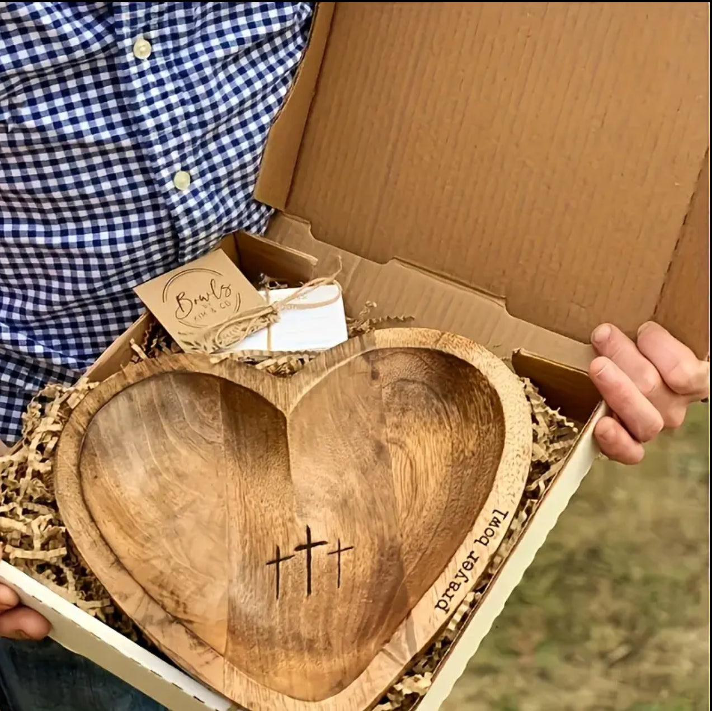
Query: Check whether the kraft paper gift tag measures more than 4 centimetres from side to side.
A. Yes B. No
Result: A.
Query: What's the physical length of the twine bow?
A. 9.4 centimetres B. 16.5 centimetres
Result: A.
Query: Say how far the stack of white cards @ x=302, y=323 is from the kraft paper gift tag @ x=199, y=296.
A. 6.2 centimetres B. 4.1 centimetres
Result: A.
